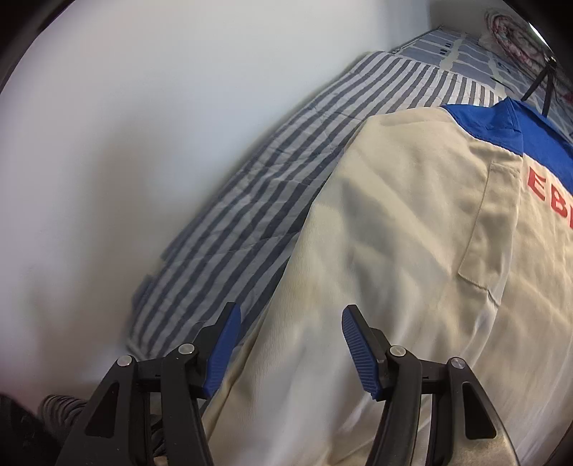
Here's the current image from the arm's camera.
Note to self: check how much farther the jacket near (394, 251) is from the camera than the point at (360, 336). [centimetres]
About 7.5 cm.
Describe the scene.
A beige garment with a blue section and red lettering is spread out over striped fabric beside a plain white wall. Two dark gripper fingers with blue parts reach in from the bottom of the view.
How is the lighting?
The light is soft and fairly even, with gentle shading on the wall and cloth.
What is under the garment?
It lies on a striped fabric surface that looks like bedding.
